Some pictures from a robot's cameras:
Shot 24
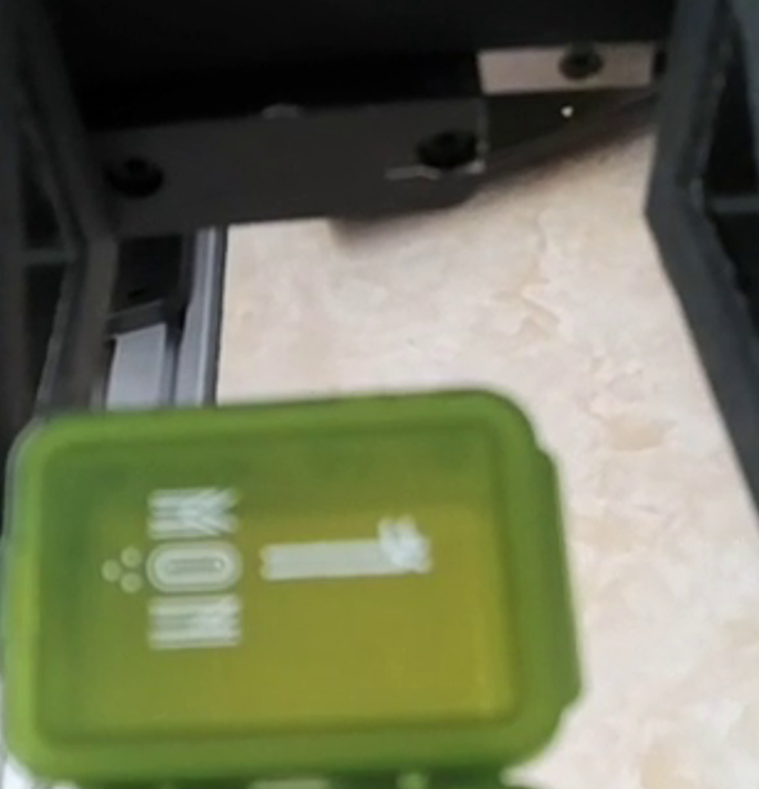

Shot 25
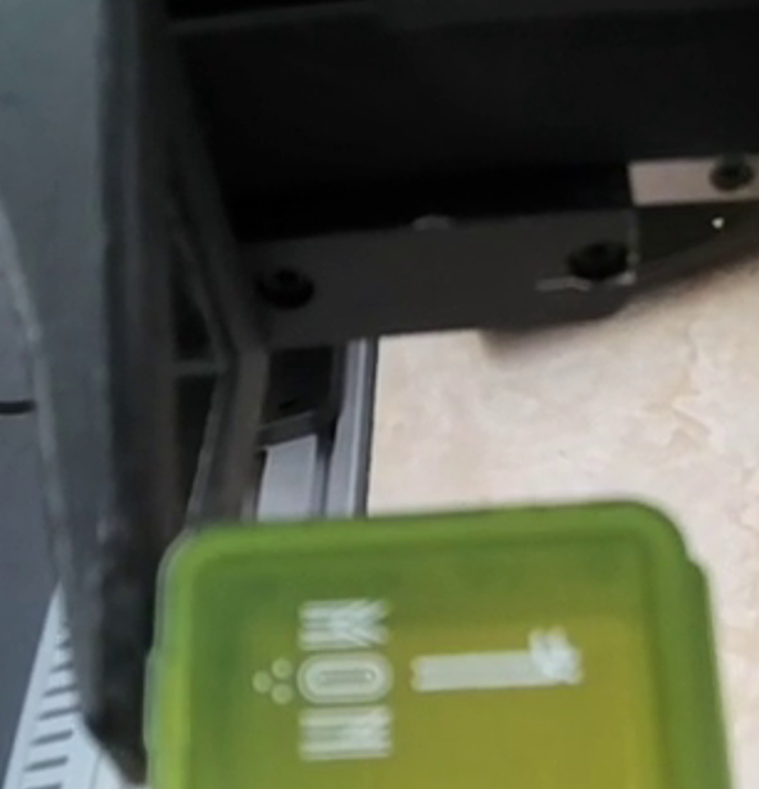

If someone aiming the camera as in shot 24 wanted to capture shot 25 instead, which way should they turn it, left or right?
Left

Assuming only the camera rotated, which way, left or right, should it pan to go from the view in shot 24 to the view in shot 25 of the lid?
Left

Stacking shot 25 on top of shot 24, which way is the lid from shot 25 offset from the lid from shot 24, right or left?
Right

